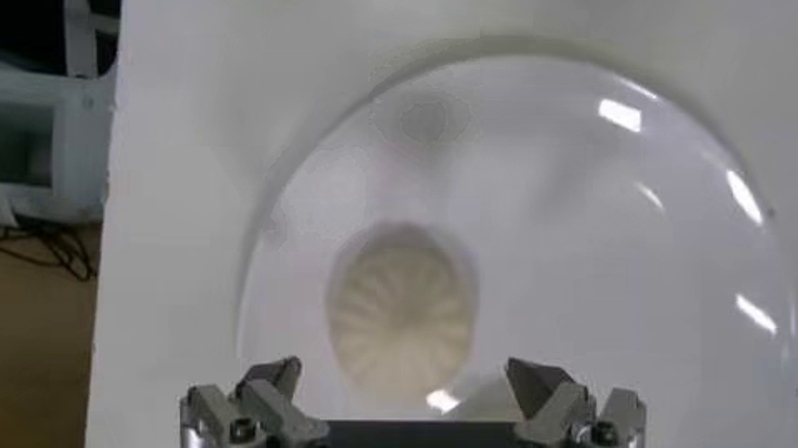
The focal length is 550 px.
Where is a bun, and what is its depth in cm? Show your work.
Location: (402, 307)
Opposite edges: (364, 247), (435, 388)
Apparent span = √((435 - 364)² + (388 - 247)²) = 158 px
Real span ≈ 8.6 cm
Distance = focal length × real span / apparent span = 550 × 8.6 / 158 = 29.9 cm
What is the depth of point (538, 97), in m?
0.304
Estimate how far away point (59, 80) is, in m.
0.794
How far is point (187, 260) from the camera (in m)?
0.316
